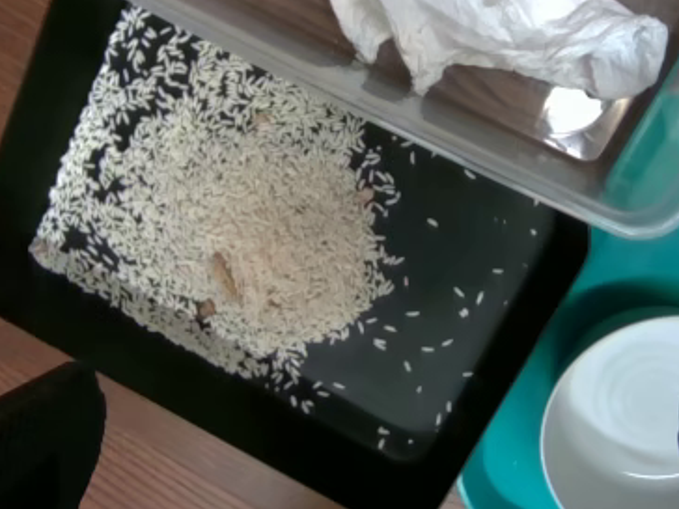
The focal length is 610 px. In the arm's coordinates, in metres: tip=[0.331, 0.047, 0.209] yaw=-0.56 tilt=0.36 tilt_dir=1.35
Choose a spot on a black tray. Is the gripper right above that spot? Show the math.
Black tray: at (396, 480)
Where the gripper would land: (446, 199)
Error right in the image ≈ -0.023 m
Error up in the image ≈ -0.151 m
Image right, in the arm's axes = (cos(yaw), sin(yaw)) = (cos(-0.56), sin(-0.56)) = (0.847, -0.531)
Image up, in the arm's axes = (-sin(yaw), cos(yaw)) = (0.531, 0.847)
Move = error right * image right + error up * image up = -0.023 * (0.847, -0.531) + (-0.151) * (0.531, 0.847) = (-0.100, -0.116) m
Goal = tip + move = (0.331, 0.047) + (-0.100, -0.116) = (0.231, -0.069) m
Distance to move = sqrt((-0.100)^2 + (-0.116)^2) = 0.153 m
Lined up (within 0.02 m)? 0.153 >= 0.02, so no
